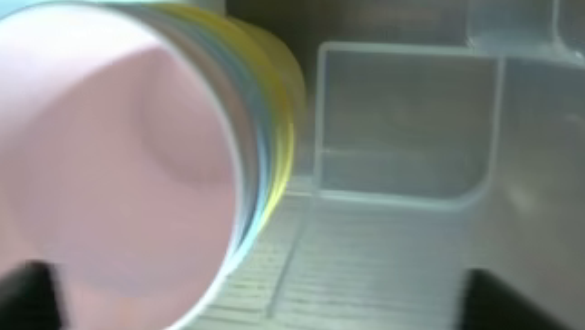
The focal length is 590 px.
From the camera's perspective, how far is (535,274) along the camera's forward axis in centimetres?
27.4

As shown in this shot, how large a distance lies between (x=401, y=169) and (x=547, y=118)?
2.53 inches

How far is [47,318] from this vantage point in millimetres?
87

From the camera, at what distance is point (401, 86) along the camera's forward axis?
255 millimetres

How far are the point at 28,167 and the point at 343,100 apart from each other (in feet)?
0.477

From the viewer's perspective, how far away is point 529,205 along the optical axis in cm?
26.5

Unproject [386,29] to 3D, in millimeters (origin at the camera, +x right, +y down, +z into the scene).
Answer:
(40, -58, 248)

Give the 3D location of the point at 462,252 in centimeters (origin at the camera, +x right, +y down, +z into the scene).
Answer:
(7.5, 3.8, 27.4)

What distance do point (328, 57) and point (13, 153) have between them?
147 millimetres

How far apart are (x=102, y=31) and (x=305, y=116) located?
15.2 cm

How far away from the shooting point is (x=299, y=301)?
29.2 cm

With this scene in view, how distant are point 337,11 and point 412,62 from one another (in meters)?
0.038

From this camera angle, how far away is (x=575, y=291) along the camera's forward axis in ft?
0.898

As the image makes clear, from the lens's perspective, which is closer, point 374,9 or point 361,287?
point 374,9

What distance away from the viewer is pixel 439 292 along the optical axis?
0.281 m

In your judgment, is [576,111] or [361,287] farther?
[361,287]

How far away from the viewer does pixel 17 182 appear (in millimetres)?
146

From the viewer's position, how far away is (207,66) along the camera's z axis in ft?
0.359

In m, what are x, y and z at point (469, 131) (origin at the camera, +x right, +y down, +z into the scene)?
(0.076, -0.015, 0.258)

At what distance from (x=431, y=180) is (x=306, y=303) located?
8.5cm
